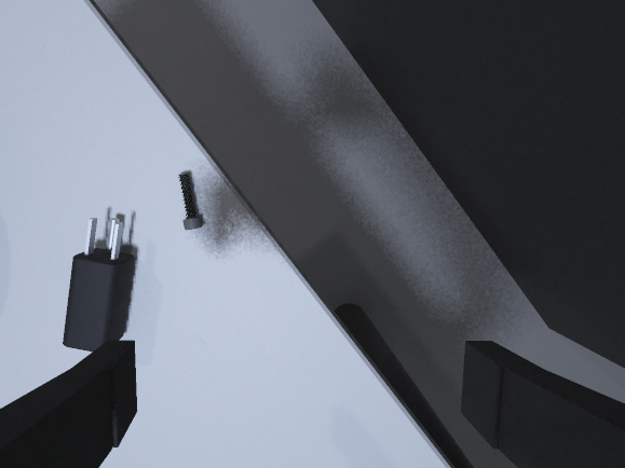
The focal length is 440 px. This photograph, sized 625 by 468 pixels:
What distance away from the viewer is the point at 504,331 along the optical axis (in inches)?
45.27

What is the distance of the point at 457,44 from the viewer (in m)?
0.650

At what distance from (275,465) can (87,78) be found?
8.98 inches

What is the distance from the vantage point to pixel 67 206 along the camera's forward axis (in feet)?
0.701

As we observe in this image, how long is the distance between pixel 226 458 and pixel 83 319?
113 mm

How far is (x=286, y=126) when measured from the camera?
104.3 cm

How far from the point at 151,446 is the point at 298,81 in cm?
93.3

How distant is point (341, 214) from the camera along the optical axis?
1079 mm

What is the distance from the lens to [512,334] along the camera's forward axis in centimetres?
115.2

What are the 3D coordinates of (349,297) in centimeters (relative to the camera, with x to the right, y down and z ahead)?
(8.6, 15.8, 110.5)

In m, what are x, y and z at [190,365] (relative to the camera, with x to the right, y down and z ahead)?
(-0.066, 0.071, 0.229)

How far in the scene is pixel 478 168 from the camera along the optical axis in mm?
870

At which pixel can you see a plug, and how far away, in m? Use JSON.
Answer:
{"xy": [98, 291], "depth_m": 0.192}

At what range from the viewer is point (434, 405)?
1.158 m

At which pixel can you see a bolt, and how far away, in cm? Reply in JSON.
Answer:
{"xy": [189, 204], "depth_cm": 21.3}
